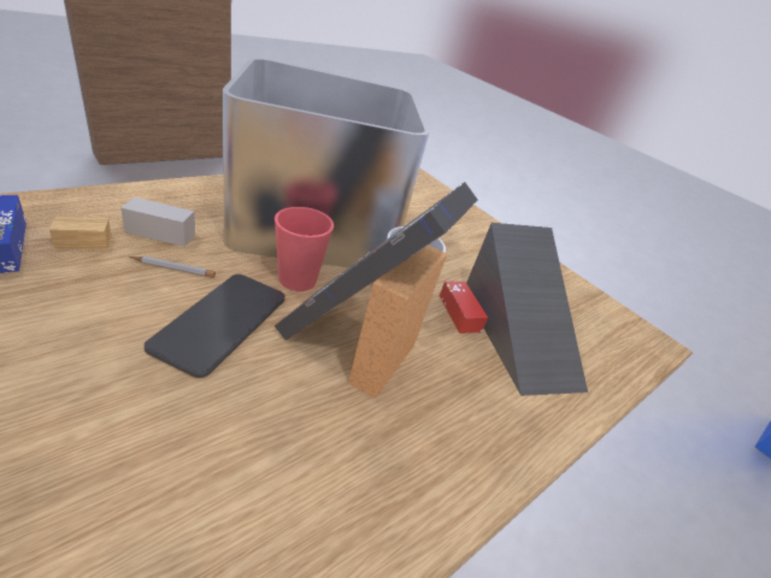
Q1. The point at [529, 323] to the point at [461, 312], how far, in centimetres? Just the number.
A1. 8.1

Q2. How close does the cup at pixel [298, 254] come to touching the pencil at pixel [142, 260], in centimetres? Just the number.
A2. 7.4

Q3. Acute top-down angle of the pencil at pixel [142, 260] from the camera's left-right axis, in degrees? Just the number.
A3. 4

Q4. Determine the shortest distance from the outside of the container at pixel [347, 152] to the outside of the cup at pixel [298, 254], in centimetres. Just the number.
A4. 0.8

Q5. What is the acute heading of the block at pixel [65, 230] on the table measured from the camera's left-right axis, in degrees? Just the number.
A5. 17

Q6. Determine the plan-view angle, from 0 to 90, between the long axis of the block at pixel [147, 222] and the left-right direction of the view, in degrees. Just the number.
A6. 5

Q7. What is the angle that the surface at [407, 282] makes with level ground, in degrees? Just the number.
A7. 0

